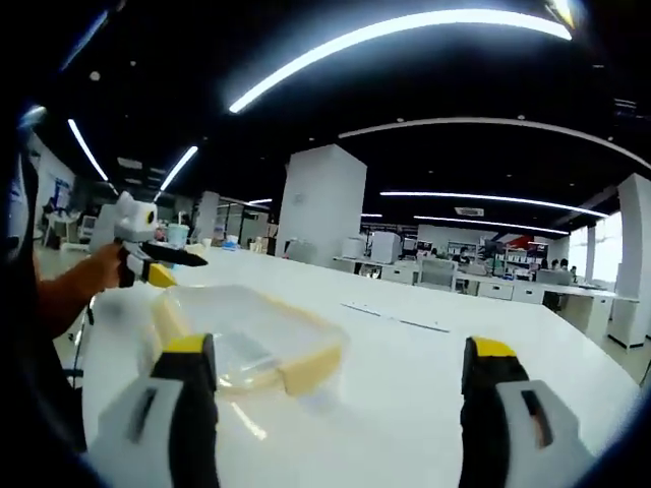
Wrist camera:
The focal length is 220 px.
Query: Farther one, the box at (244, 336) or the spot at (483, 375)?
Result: The box at (244, 336)
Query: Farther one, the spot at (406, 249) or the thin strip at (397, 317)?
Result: The spot at (406, 249)
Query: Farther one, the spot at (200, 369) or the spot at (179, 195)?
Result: The spot at (179, 195)
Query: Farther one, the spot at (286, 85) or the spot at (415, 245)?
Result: The spot at (415, 245)
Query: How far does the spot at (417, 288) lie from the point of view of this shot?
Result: ~0.988 meters
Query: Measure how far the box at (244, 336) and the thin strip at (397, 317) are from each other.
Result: ~0.351 meters
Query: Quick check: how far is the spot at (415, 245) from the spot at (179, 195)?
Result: ~7.161 meters
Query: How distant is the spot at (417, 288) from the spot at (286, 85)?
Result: ~2.684 meters
